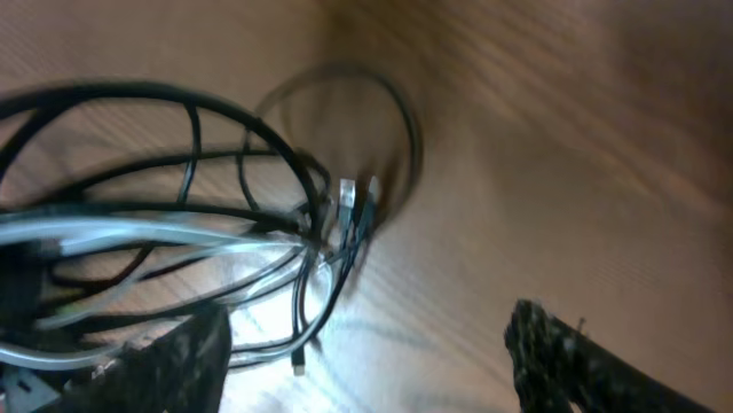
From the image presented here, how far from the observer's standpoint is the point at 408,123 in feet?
0.956

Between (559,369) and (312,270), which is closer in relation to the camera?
(559,369)

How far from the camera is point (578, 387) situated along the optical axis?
0.064m

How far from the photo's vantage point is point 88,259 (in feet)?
1.110

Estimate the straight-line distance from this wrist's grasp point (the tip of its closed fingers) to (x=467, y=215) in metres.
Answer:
0.208

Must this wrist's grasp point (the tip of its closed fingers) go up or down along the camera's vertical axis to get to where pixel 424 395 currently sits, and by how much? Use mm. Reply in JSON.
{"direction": "down", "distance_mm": 114}

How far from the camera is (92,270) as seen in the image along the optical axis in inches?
13.30

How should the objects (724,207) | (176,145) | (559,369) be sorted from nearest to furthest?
(559,369), (724,207), (176,145)

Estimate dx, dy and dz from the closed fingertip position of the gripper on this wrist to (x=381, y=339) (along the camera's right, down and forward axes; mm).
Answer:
(15, 72, 201)

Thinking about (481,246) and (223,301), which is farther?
(223,301)

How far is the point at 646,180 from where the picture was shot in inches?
10.42

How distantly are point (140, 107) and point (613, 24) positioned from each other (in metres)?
0.388

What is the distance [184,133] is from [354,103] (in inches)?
5.95

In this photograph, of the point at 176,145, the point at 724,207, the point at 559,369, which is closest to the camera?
the point at 559,369

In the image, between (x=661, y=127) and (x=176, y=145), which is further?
(x=176, y=145)

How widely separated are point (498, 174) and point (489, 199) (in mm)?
19

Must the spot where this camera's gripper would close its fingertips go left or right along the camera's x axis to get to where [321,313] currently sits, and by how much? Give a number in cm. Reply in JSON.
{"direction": "left", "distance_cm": 3.4}

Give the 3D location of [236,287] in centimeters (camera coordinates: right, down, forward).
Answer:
(-10.8, 7.0, 31.5)

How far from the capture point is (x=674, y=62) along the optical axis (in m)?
0.262

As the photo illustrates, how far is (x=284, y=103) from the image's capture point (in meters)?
0.307

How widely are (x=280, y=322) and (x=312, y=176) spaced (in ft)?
0.410

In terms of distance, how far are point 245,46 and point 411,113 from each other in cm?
15.2

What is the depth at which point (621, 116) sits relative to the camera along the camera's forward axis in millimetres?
267

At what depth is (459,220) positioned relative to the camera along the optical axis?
0.937ft

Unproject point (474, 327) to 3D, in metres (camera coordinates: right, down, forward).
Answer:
(0.086, 0.094, 0.284)

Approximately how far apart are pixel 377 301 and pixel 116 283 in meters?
0.239

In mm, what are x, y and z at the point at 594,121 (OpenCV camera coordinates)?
(170, -61, 270)
